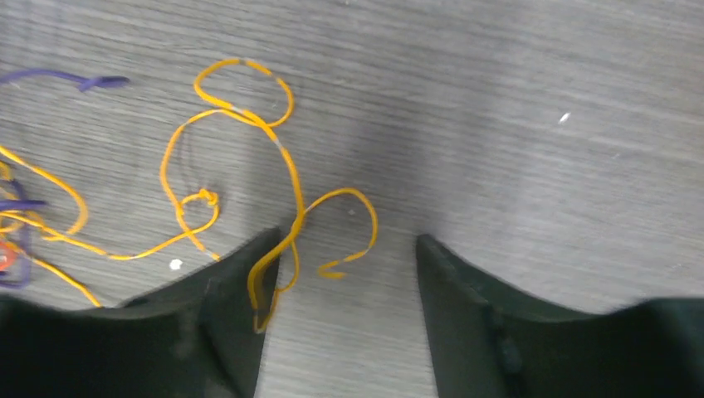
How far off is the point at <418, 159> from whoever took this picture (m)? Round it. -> 0.14 m.
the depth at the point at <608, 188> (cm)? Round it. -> 14 cm.
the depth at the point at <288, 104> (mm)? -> 142 mm.
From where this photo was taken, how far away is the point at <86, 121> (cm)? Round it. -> 15 cm.
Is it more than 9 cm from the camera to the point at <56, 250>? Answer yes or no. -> Yes.
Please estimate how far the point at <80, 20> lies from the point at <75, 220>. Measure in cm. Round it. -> 8 cm.
